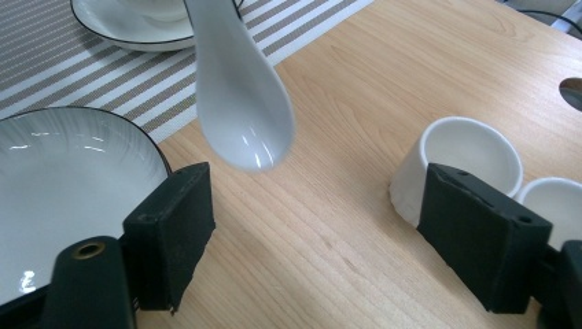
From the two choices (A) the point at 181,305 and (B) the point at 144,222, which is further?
(A) the point at 181,305

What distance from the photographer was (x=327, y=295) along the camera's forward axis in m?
0.204

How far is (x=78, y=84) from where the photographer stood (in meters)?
0.286

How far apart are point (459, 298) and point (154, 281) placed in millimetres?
213

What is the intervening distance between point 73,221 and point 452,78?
1.176 feet

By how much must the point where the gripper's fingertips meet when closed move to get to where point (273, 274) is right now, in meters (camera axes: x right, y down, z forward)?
(-0.020, 0.070, 0.097)

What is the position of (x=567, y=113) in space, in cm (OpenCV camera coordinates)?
(27.0, -5.0, 28.7)

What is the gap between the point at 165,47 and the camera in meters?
0.280

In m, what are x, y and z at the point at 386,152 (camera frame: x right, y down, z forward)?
(0.085, -0.010, 0.260)

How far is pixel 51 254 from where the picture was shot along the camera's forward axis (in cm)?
20.0

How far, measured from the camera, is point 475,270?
76 mm

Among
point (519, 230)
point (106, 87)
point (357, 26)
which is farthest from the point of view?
point (357, 26)

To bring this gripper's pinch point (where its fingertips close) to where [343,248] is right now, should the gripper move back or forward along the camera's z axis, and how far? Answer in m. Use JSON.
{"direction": "forward", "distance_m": 0.107}

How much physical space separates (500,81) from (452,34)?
7.7cm

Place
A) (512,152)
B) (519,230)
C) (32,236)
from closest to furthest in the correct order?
(519,230)
(512,152)
(32,236)

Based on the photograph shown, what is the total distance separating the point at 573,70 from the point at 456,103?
0.147 meters

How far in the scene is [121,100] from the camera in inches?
10.92

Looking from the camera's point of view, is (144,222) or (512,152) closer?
(144,222)

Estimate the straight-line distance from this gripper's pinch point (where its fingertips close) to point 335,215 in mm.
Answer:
126

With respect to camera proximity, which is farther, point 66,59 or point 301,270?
point 66,59

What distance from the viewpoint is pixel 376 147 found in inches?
10.31

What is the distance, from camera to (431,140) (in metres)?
0.204

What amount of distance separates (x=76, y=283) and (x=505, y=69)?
0.393 m

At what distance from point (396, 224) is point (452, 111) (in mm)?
133

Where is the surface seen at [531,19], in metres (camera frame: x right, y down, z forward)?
(0.291, -0.174, 0.354)

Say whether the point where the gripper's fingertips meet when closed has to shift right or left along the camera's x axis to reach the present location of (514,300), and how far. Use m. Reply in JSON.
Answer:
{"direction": "right", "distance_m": 0.044}

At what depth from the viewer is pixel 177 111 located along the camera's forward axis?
273mm
